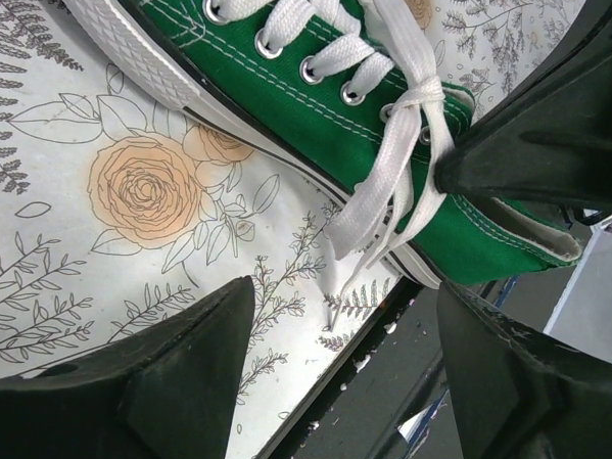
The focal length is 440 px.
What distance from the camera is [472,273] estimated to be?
20.9cm

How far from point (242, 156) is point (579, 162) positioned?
5.29 inches

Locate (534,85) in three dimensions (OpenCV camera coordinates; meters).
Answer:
(0.086, -0.054, 0.156)

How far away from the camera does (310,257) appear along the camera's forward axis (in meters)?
0.21

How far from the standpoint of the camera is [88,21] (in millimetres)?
142

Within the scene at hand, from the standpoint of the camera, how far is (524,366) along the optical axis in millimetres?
74

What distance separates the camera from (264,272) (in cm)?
19.3

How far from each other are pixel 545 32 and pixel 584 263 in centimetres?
19.9

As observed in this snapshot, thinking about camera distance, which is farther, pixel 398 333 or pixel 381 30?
pixel 398 333

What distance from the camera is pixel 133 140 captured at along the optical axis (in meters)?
0.17

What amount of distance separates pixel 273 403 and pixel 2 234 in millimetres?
119

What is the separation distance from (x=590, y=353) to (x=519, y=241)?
0.26 meters

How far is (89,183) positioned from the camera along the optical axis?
157 millimetres

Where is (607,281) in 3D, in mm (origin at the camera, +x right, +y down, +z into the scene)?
(290, 50, 392)

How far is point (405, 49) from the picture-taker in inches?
5.85

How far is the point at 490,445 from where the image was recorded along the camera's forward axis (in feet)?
0.29

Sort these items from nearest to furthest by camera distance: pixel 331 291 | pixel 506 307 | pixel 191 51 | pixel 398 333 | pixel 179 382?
pixel 179 382 < pixel 191 51 < pixel 331 291 < pixel 398 333 < pixel 506 307

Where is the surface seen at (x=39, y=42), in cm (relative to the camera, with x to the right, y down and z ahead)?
(-8.5, -6.0, 15.0)

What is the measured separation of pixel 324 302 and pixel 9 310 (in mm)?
120

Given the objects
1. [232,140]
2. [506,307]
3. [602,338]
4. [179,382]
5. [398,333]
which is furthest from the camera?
[602,338]

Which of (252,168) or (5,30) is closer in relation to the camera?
(5,30)

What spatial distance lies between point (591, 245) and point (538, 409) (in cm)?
37.6

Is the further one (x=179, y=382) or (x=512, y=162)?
(x=512, y=162)
